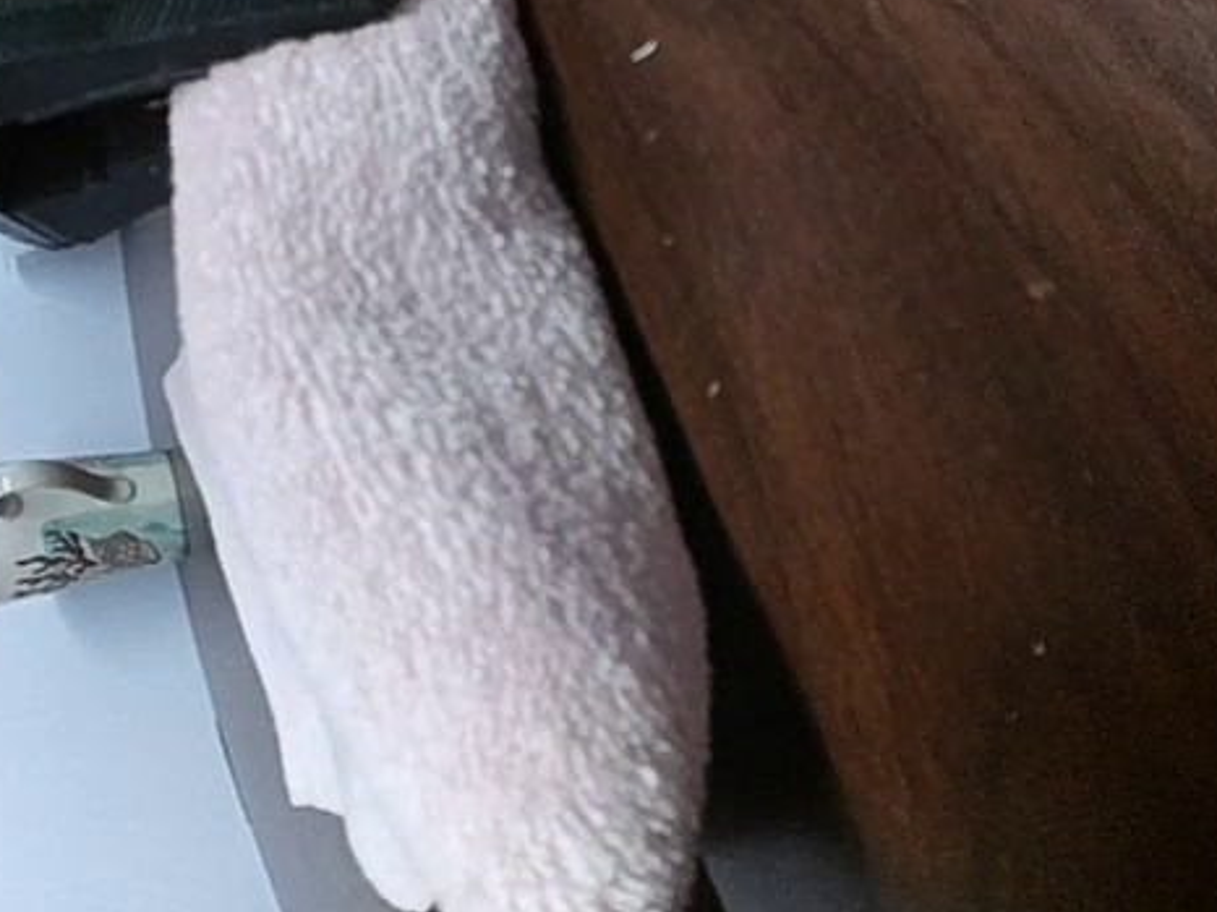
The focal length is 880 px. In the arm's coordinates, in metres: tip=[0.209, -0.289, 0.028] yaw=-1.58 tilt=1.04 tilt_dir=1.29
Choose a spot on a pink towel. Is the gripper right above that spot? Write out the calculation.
Pink towel: pixel (416, 432)
Spot straight below the gripper: (692, 771)
Offset right in the picture ≈ 0.006 m, after correcting for the viewing angle (in raw pixels, the point is left of the landing spot)
Offset up in the picture ≈ 0.051 m
Picture right, in the arm's axes = (cos(yaw), sin(yaw)) = (cos(-1.58), sin(-1.58)) = (-0.009, -1.000)
Picture up, in the arm's axes = (-sin(yaw), cos(yaw)) = (1.000, -0.009)
Move = offset right · picture right + offset up · picture up = 0.006 · (-0.009, -1.000) + 0.051 · (1.000, -0.009) = (0.051, -0.006) m
Goal = tip + move = (0.209, -0.289) + (0.051, -0.006) = (0.260, -0.295) m
Length of the move = √(0.051² + (-0.006)²) = 0.051 m
Lined up (within 0.02 m)? 0.051 ≥ 0.02, so no
